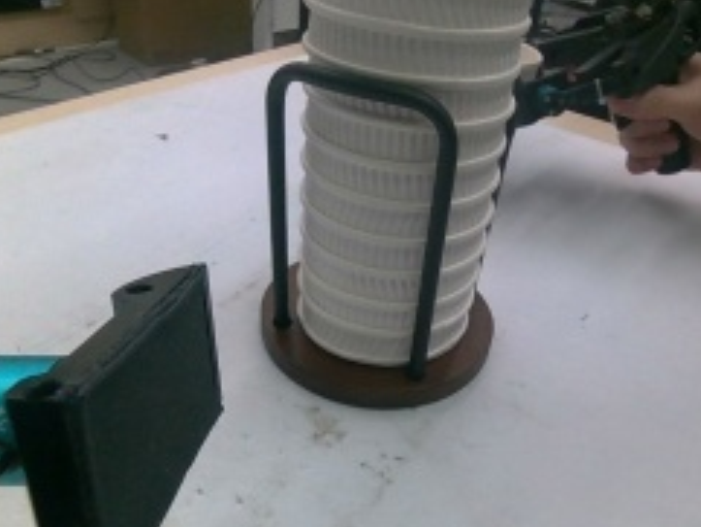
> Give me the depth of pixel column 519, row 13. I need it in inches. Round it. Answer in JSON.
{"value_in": 8}
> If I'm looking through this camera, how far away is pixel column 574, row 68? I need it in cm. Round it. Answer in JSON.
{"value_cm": 39}
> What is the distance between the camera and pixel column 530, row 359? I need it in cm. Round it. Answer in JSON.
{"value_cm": 29}
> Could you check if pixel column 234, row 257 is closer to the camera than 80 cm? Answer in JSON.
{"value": true}
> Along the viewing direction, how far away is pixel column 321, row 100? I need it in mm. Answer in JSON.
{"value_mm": 218}
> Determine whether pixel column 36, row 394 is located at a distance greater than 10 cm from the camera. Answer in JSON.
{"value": false}
